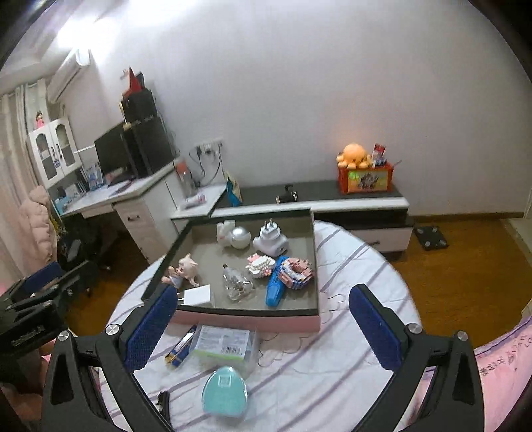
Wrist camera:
Operator: Hauling the blue-gold bar @ (181, 346) over to the plug adapter @ (271, 238), which side of the blue-gold bar @ (181, 346) is the trailing side, left or right?
Robot: left
Operator: After a left-right mirror of this image, would the doll @ (185, 269) sit in the right or left half?
Robot: right
Operator: If the rule is 'grab the blue-gold bar @ (181, 346) unless it is farther from the camera than the plug adapter @ (271, 238)', should the blue-gold bar @ (181, 346) be grabbed?
Robot: yes
